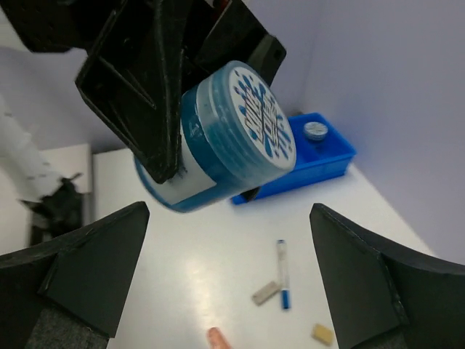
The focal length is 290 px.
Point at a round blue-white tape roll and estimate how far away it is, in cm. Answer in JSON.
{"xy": [237, 145], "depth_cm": 12.6}
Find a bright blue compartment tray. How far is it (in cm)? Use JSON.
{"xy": [323, 160], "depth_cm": 70.4}
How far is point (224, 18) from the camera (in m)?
0.188
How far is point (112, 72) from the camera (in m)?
0.157
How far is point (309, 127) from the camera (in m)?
0.817
